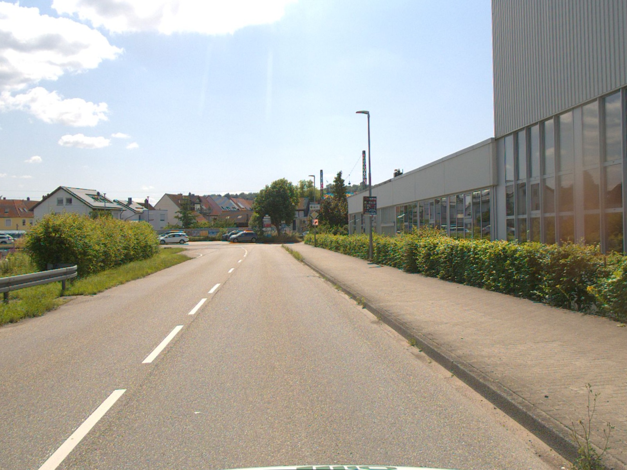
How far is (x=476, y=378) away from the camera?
639 cm

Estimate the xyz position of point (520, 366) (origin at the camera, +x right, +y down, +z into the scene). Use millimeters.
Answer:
(2098, 1276, 6431)

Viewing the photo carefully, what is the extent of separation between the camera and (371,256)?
94.7 ft

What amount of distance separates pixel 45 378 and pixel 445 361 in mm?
4477

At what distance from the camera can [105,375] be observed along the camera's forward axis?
275 inches

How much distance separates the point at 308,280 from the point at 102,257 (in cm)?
1010

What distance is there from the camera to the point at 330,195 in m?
76.3

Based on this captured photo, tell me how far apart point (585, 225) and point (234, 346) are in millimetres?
10641

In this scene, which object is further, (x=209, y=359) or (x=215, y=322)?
(x=215, y=322)

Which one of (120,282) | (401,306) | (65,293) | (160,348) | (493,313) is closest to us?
(160,348)

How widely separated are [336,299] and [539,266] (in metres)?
4.74

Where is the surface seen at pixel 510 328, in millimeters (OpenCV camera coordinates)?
(2713, 1220, 8710)

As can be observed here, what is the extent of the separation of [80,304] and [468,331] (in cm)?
1031

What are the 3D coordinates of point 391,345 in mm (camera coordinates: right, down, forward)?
(1072, 1441, 8688)

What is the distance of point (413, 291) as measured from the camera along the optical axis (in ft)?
47.6

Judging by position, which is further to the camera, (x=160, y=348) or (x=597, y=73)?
(x=597, y=73)

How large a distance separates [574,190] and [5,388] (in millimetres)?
14026

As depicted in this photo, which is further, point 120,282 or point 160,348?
point 120,282

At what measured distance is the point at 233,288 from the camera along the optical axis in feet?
58.9

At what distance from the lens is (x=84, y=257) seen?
22.7 meters

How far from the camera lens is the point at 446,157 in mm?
26648

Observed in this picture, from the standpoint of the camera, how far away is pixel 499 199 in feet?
70.4

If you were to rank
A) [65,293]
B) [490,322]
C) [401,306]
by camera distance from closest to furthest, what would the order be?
[490,322] < [401,306] < [65,293]
